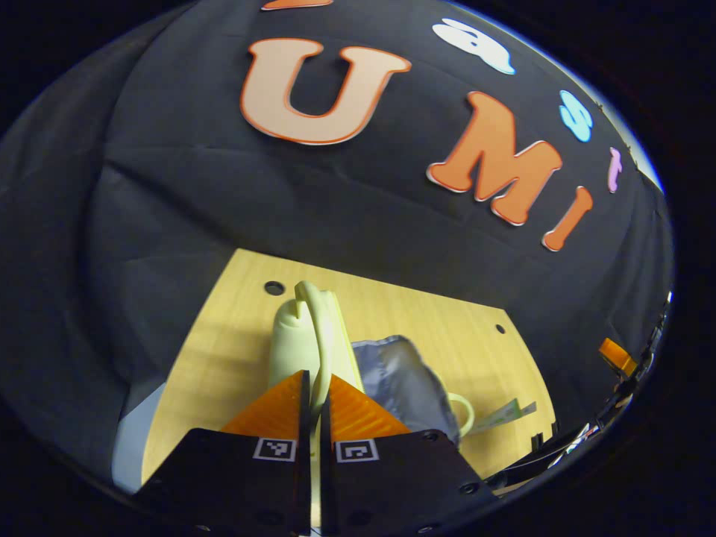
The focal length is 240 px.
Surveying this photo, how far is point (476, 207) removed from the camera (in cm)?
55.8

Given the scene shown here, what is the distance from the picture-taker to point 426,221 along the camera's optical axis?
0.590 metres

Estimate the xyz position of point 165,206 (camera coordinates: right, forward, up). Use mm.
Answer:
(-509, 472, 199)

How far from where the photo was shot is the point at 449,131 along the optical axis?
1.374ft

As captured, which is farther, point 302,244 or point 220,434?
point 302,244

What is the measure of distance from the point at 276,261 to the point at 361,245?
246 millimetres

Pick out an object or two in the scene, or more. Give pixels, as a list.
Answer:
- thin handle (317, 328)

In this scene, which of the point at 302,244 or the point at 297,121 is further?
the point at 302,244

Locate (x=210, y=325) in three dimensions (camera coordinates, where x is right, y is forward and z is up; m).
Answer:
(-0.281, 0.386, -0.127)

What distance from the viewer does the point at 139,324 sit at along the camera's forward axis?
615 millimetres

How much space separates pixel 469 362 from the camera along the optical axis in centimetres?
59.8

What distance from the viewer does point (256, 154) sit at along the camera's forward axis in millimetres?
440

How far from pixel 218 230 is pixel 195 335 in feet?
1.113

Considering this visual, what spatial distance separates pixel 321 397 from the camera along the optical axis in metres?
0.103

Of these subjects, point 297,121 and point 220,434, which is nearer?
point 220,434

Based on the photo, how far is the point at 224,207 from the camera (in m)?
0.514

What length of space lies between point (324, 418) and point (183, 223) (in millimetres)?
659

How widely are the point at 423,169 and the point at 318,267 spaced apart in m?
0.423
